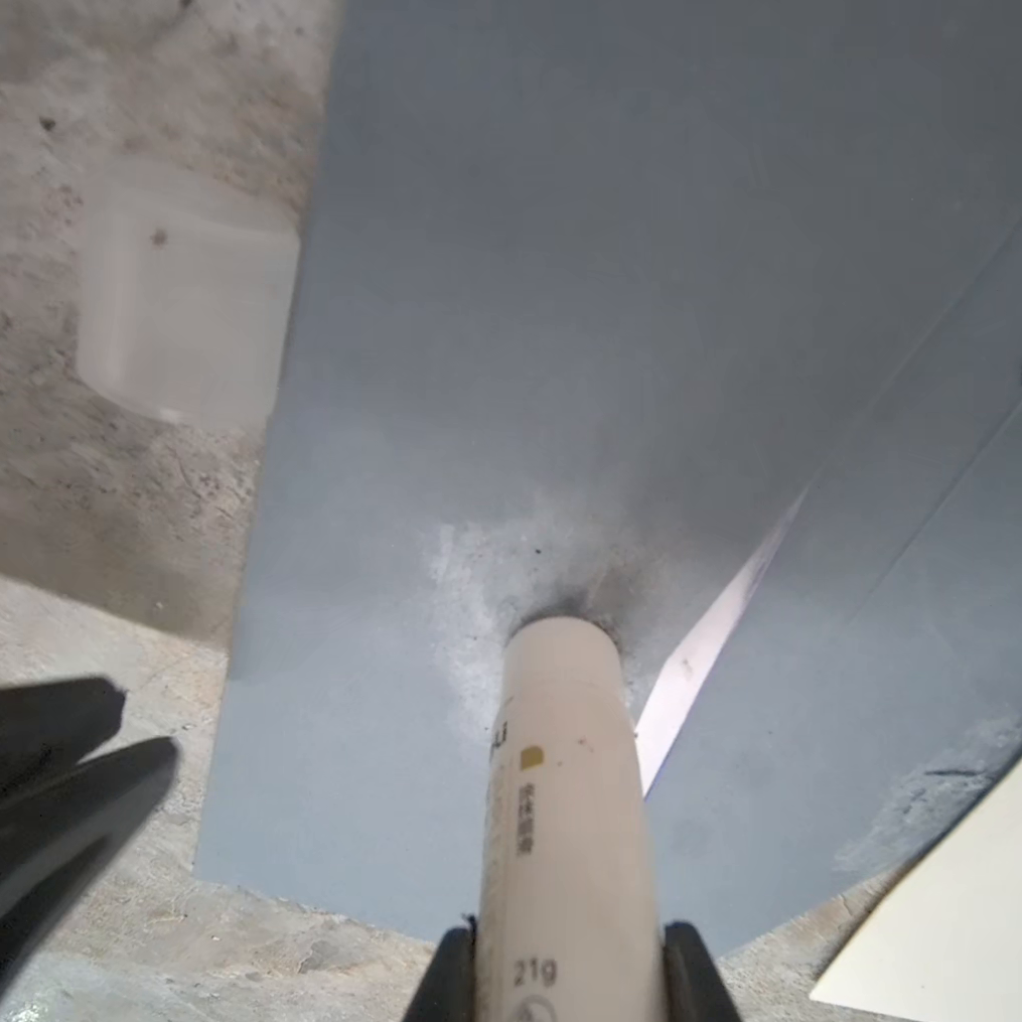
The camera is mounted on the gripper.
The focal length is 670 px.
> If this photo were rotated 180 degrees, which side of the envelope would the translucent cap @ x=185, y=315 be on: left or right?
right
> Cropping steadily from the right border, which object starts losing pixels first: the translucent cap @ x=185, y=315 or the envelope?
the envelope
